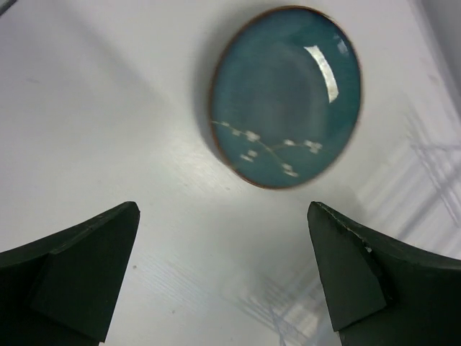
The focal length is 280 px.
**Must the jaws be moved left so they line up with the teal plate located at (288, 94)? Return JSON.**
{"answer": false}

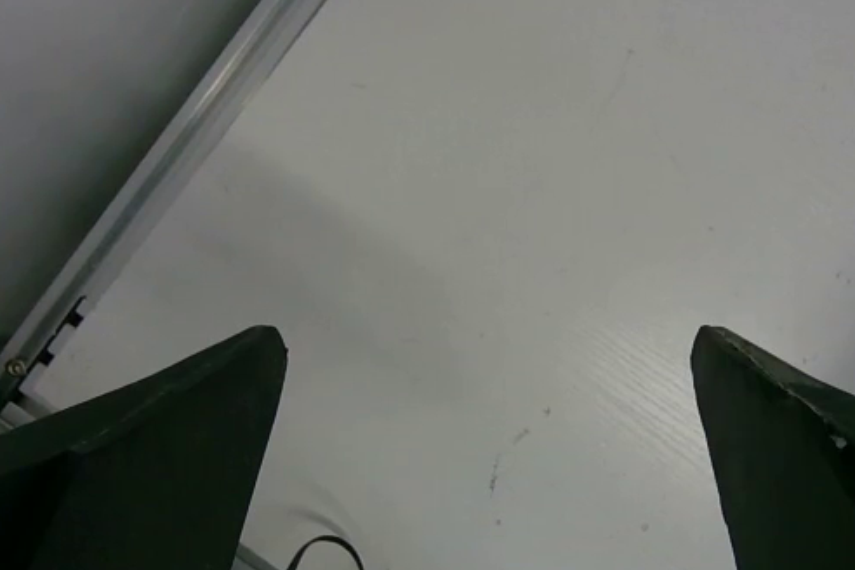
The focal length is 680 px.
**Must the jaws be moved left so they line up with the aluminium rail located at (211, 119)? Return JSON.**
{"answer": true}

